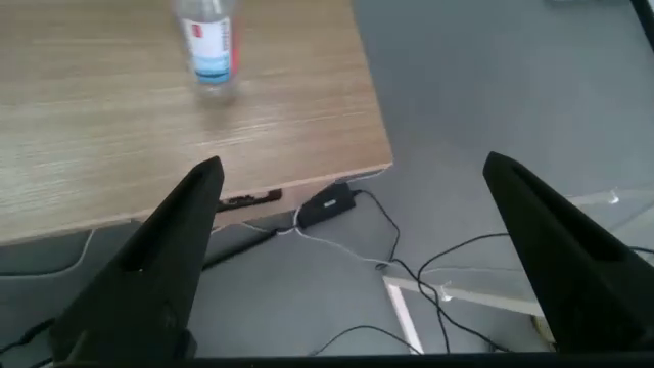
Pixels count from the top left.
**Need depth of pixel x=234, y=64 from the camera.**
405 mm.

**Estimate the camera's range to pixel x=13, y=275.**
780 mm.

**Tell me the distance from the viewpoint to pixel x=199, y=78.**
396 mm.

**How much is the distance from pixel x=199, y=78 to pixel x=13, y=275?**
784 mm.

